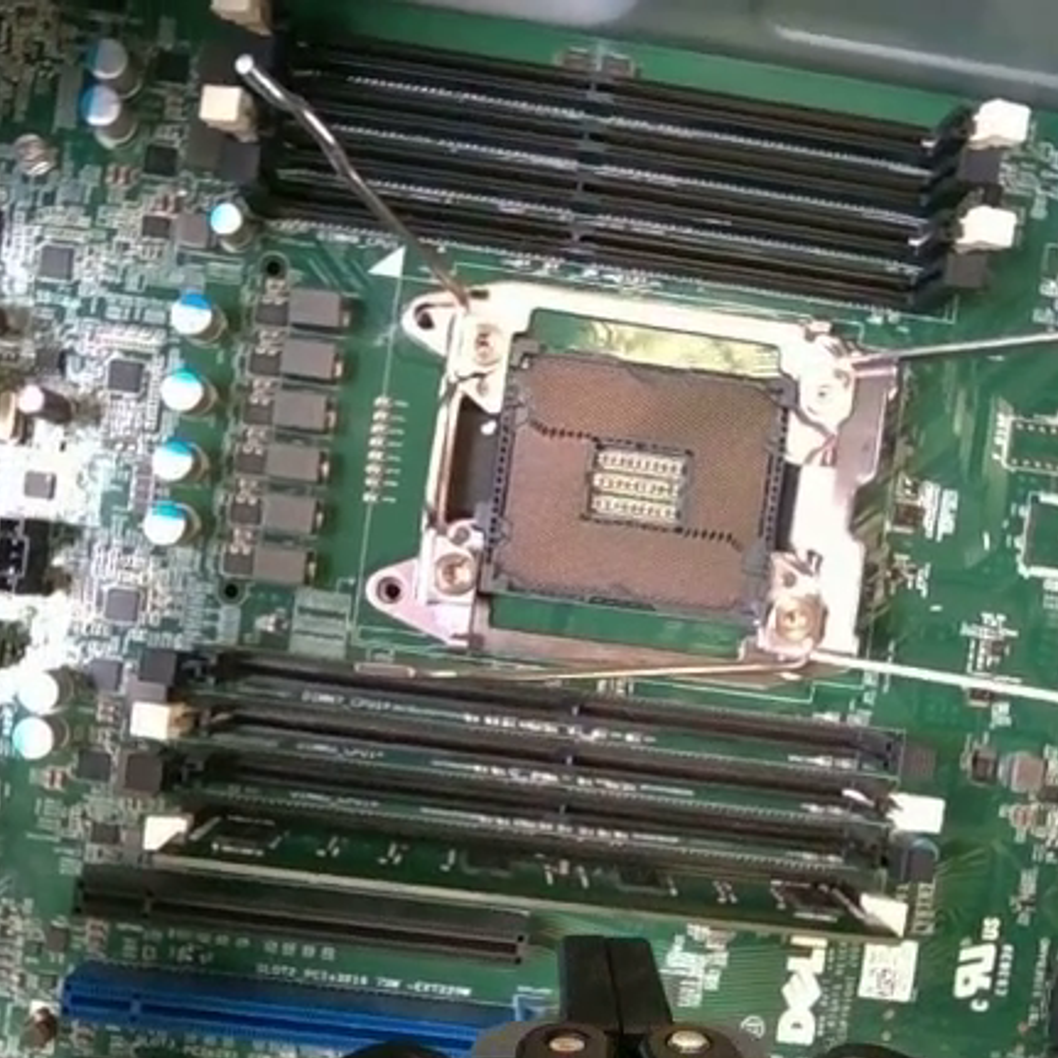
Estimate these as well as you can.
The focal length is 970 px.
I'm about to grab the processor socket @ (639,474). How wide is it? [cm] Something like 5.8 centimetres.
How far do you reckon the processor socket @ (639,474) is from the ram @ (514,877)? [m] About 0.085 metres.
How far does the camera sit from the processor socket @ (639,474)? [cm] The camera is 20.3 centimetres from the processor socket @ (639,474).
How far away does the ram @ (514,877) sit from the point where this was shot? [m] I'd estimate 0.182 metres.
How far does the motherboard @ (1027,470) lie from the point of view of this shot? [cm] The camera is 20.7 centimetres from the motherboard @ (1027,470).
